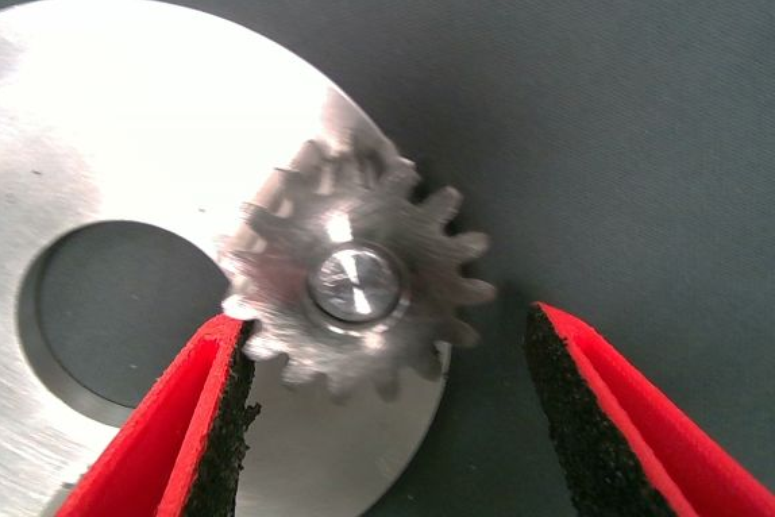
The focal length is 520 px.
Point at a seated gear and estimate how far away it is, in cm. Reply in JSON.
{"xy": [357, 276], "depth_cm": 8.1}
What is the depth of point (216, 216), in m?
0.106
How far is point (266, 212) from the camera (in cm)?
8.5
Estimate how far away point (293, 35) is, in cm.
10.3
